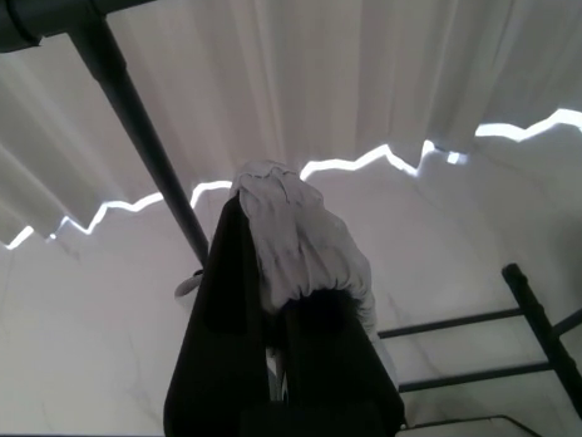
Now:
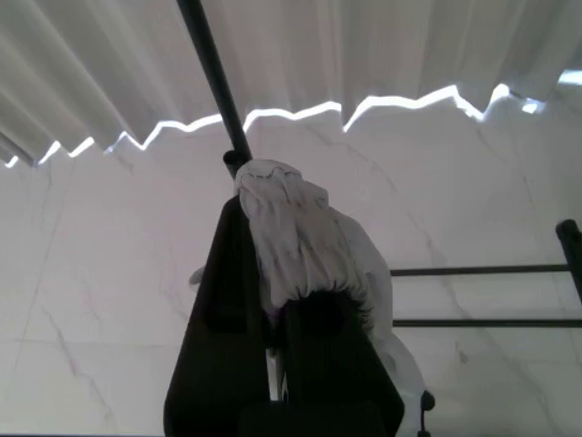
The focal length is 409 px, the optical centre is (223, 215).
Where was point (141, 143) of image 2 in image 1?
[85, 227]
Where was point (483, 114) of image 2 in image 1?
[416, 170]
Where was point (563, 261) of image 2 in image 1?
[515, 305]
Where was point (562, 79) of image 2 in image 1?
[478, 133]
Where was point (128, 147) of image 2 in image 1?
[72, 233]
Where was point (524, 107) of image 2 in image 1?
[448, 159]
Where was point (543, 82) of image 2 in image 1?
[463, 136]
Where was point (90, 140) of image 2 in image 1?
[29, 229]
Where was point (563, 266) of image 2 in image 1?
[517, 311]
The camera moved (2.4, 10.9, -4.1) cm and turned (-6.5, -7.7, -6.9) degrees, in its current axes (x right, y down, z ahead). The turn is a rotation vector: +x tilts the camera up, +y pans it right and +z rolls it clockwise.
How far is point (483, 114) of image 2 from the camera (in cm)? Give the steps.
In image 1: (416, 170)
Lens distortion: small
Corrected for the turn = (416, 170) rotated by (6.5, 7.7, 6.9) degrees = (500, 146)
Shift in y = 146 - 114 = 32 px
Pixels from centre = 146 - 215 = -69 px
Depth = (focal length · move down - pixels from centre · move ahead) / shift = (409 · 10.9 - (-69) · (-4.1)) / 32 = (4458.1 - 282.9) / 32 = 4175.2 / 32 = 130.5 cm
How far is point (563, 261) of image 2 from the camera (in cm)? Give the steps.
In image 1: (515, 305)
Lens distortion: small
Corrected for the turn = (515, 305) rotated by (6.5, 7.7, 6.9) degrees = (586, 305)
Shift in y = 305 - 261 = 44 px
Pixels from centre = 305 - 215 = 90 px
Depth = (focal length · move down - pixels from centre · move ahead) / shift = (409 · 10.9 - 90 · (-4.1)) / 44 = (4458.1 - (-369)) / 44 = 4827.1 / 44 = 109.7 cm
